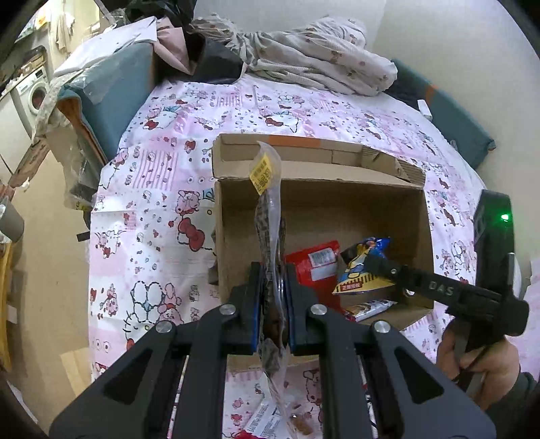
Any pink cartoon-print sheet in view? Answer yes or no.
yes

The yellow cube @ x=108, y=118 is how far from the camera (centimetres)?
I don't see any yellow cube in this image.

Which is nearest the camera out of point x=138, y=130 and point x=149, y=367?
point x=149, y=367

Say how far point x=198, y=200 is from the teal cushion @ x=115, y=101. Give it in centimetres.
32.8 cm

